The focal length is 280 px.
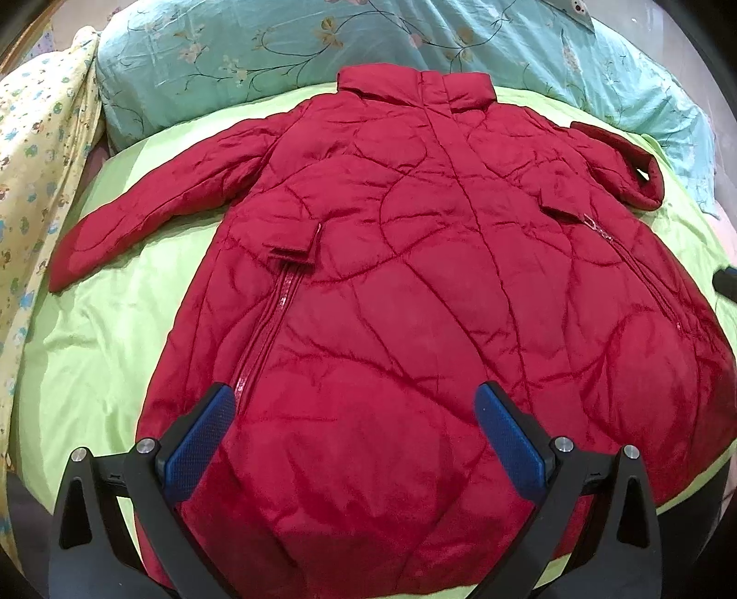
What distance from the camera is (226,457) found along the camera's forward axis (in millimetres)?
124

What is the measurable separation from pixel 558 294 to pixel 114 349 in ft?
1.294

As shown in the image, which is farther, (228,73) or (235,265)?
(228,73)

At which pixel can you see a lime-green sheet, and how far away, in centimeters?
[115,323], 21.9 centimeters

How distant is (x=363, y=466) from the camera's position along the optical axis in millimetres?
125

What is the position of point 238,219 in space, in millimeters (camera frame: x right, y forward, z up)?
(-109, 242, 76)

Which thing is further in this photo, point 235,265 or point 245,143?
point 245,143

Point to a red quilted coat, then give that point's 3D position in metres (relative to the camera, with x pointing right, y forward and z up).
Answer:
(415, 300), at (0.040, 0.184, 0.001)

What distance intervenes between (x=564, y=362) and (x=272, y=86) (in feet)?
1.983

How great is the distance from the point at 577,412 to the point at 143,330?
1.172 ft

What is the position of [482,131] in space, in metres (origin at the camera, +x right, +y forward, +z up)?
(0.175, 0.311, 0.233)

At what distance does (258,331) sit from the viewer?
0.595ft

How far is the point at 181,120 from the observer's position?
429 mm

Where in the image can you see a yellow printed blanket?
(32, 161)

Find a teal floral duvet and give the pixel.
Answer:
[277, 46]

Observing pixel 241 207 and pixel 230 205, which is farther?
pixel 230 205

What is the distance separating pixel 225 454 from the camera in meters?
0.125

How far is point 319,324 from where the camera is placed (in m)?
0.182

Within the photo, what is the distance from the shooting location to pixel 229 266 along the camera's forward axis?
20.0 cm

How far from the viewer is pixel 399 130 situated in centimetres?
29.5

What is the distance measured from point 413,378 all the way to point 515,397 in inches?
2.73
